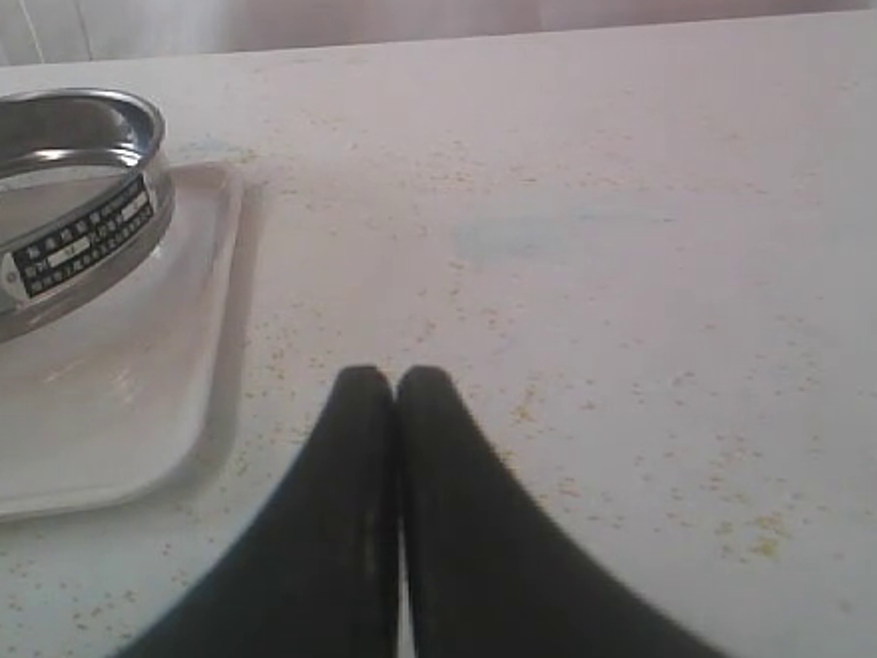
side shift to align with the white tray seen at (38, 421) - 14 centimeters to the left
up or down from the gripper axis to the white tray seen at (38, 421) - down
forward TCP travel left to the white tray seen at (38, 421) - 25 centimeters
